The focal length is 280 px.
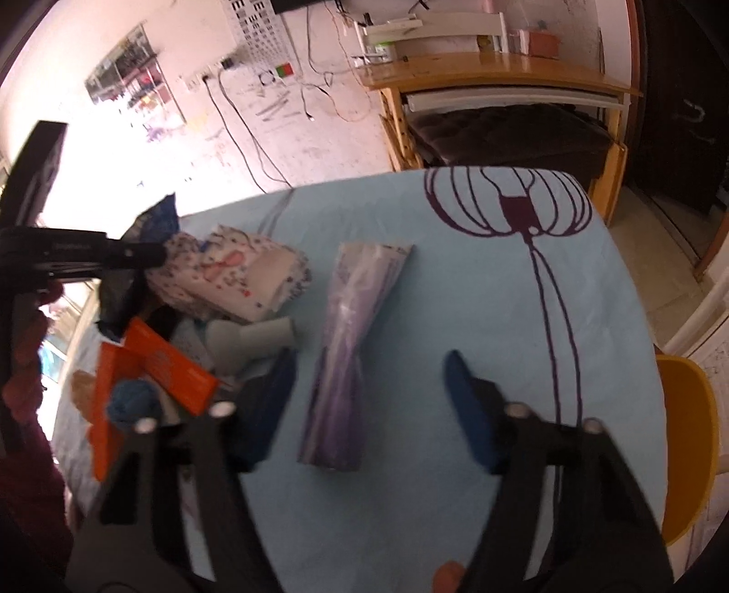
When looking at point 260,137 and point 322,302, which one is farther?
point 260,137

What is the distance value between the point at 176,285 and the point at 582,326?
270mm

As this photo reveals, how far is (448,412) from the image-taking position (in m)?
0.11

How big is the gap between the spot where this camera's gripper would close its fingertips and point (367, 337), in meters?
0.02

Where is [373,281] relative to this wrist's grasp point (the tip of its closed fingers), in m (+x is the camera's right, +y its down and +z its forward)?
(0.001, -0.039, 0.014)

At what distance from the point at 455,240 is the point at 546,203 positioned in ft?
0.28

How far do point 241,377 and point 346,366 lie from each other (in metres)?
0.08

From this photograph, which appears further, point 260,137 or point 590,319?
point 260,137

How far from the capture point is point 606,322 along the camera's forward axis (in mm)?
113

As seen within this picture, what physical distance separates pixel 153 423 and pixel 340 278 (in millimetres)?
117

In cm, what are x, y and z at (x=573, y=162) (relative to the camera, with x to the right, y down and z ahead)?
(81.2, -49.5, 81.2)

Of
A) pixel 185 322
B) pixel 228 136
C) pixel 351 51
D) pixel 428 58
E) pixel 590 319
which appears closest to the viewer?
pixel 590 319

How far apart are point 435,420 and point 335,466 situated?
0.161 feet

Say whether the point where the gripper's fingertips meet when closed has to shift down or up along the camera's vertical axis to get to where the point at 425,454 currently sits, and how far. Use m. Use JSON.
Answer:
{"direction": "down", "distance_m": 0.035}

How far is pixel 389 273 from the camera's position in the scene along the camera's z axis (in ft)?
0.49

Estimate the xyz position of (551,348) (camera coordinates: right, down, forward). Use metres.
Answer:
(0.091, 0.030, 0.116)

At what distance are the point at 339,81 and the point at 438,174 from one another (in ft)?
4.12

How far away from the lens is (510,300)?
0.14 m

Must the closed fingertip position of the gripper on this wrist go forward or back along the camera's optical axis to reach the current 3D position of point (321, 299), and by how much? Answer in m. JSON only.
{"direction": "forward", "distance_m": 0.041}

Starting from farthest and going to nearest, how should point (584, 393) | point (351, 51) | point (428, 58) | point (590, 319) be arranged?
point (351, 51) > point (428, 58) > point (590, 319) > point (584, 393)

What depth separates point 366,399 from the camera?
0.13 metres

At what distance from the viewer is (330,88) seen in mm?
1107

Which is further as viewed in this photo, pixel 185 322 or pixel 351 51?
pixel 351 51

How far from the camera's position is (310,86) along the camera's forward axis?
1.10 meters

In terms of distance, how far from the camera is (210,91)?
1016 mm

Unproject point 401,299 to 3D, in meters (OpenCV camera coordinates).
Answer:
(0.018, 0.006, 0.158)

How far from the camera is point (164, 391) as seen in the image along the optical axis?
11.9 centimetres
